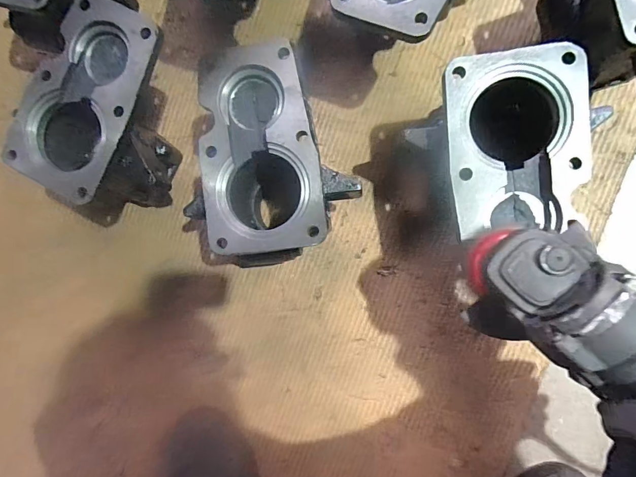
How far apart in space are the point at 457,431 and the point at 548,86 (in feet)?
1.229

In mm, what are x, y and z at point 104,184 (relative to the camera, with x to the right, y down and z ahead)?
(-212, -52, 377)

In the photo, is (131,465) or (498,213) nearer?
(498,213)

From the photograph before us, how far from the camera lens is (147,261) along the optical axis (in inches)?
19.21

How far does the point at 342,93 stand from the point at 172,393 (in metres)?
0.440

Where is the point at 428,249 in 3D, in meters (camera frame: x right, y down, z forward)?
(0.130, 0.015, 0.452)

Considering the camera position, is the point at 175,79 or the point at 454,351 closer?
the point at 454,351

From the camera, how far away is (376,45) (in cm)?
46.9

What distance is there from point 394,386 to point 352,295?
0.397ft

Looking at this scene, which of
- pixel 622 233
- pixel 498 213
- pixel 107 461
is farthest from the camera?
pixel 107 461

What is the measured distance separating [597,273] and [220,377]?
416 mm

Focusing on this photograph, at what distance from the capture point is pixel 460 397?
17.46 inches

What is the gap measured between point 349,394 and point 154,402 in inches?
10.39

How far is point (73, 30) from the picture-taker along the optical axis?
38.0cm

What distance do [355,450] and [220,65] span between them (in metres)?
0.455

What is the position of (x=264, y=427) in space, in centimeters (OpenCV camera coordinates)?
(-6.7, 23.8, 46.3)

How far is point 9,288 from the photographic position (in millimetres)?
844

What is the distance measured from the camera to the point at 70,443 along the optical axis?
0.490m

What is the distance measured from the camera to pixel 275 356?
1.535 ft

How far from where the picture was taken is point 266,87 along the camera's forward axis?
369mm

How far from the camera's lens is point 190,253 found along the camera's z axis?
486 millimetres

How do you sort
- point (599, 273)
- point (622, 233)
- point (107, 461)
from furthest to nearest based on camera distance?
1. point (107, 461)
2. point (622, 233)
3. point (599, 273)

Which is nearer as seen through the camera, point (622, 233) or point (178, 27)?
point (622, 233)
